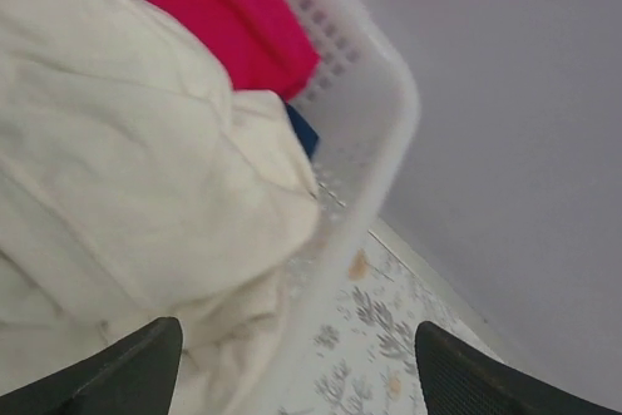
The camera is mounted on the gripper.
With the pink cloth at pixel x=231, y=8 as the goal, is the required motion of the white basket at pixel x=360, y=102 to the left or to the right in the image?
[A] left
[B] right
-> [A]
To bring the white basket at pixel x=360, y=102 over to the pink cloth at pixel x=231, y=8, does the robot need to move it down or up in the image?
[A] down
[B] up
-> [B]
